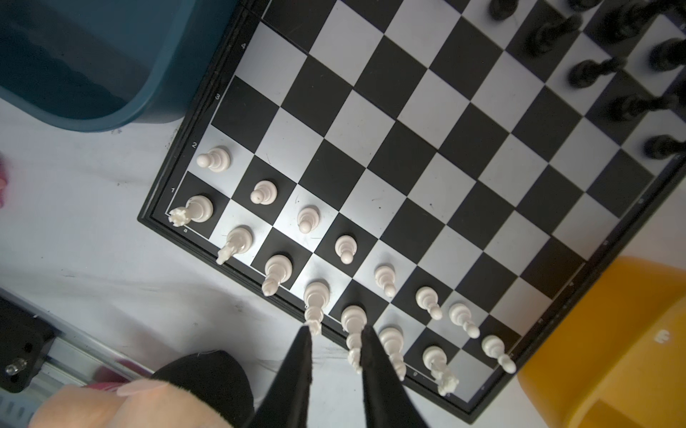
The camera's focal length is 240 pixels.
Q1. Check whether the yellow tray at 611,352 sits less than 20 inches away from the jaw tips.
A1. yes

